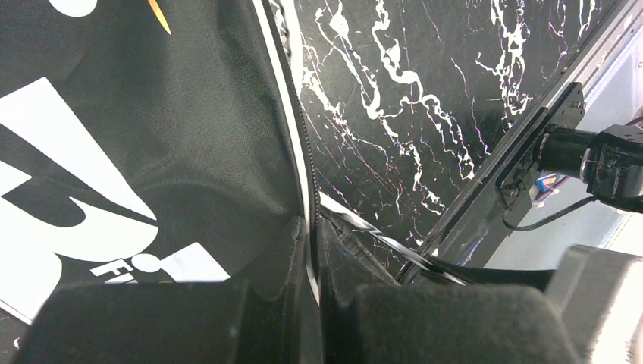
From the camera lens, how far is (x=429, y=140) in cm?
34.2

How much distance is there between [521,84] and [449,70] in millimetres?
139

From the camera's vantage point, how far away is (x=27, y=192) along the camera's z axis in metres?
0.178

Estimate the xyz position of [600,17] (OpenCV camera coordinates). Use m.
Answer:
(0.392, -0.231, 0.448)

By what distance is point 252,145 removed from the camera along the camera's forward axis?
0.213m

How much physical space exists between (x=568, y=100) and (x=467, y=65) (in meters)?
0.235

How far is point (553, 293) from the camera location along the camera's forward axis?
0.390ft

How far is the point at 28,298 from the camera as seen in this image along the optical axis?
0.196 metres

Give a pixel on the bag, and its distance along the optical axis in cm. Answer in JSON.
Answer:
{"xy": [152, 136], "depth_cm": 20.0}

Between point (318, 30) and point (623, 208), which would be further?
point (623, 208)

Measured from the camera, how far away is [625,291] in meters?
0.101

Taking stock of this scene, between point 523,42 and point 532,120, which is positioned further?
point 532,120

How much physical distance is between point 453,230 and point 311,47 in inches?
11.77

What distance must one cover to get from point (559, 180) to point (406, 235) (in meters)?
0.338

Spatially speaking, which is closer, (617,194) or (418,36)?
(418,36)

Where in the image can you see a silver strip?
(392,243)

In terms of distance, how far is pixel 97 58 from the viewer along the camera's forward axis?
17.4 centimetres

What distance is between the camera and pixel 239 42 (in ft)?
0.640

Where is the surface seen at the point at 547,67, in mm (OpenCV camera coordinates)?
(299, -151, 418)
